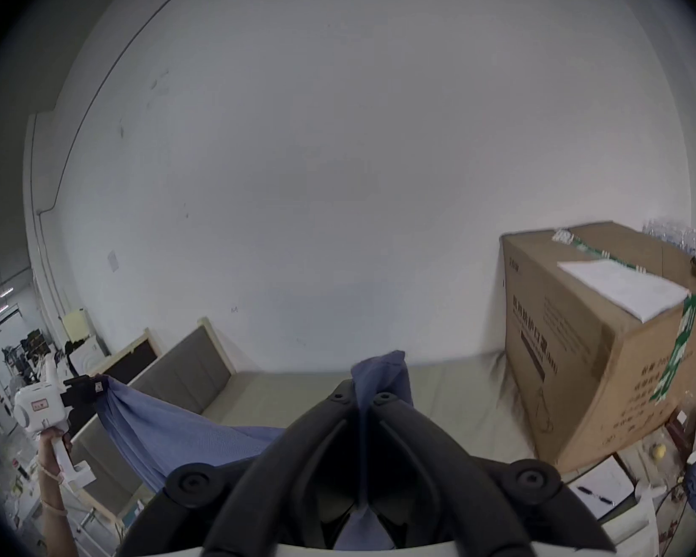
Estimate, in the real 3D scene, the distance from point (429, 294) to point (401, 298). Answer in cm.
Around 10.8 centimetres.
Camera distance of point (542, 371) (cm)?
Around 47.0 centimetres.
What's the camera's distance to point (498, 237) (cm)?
Around 73.9 centimetres.
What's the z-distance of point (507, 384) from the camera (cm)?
Around 69.9 centimetres.
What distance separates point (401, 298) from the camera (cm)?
Around 91.8 centimetres.
